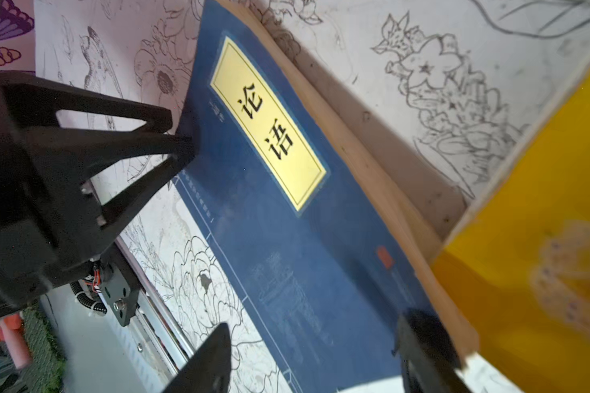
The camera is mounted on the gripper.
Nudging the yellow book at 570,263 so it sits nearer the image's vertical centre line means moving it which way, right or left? left
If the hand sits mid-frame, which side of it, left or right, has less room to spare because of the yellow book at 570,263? right
